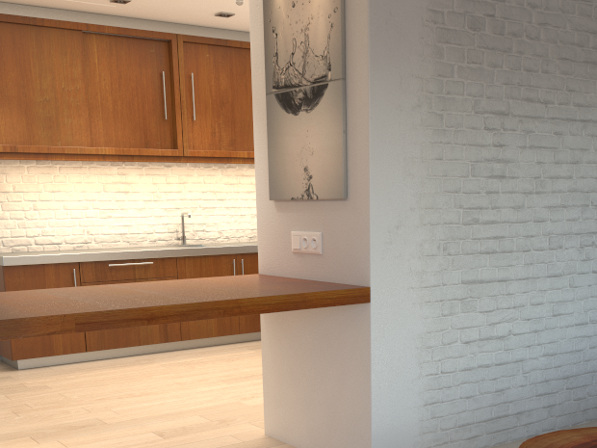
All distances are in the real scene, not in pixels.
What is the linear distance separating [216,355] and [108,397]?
1.64 m

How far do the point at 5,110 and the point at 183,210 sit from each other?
6.22ft

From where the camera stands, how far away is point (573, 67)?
4577 millimetres

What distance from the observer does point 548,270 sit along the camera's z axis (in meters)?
4.53

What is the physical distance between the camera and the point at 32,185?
7.50m

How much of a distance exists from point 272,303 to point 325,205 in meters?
0.74

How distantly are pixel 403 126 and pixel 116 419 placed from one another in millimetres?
2594

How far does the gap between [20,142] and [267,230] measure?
127 inches

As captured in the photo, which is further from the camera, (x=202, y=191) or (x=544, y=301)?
(x=202, y=191)

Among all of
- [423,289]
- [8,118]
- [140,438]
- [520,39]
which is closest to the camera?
[423,289]

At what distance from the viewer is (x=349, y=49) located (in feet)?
12.9

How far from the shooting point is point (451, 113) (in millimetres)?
4105

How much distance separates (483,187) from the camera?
4.24 m

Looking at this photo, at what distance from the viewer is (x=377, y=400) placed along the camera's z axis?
389 centimetres

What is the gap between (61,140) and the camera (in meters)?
7.21

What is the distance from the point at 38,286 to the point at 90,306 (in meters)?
3.84

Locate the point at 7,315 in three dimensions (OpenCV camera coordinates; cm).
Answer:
(-105, 33, 308)

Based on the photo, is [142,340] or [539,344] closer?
[539,344]

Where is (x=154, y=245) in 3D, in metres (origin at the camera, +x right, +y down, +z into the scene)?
(-1.35, 0.21, 8.10)

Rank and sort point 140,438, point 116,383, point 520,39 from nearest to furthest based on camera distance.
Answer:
point 520,39
point 140,438
point 116,383

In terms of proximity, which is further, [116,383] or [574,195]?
[116,383]

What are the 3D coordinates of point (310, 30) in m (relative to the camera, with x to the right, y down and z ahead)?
(0.06, -0.87, 4.15)

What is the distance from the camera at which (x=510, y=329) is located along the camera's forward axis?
438 centimetres
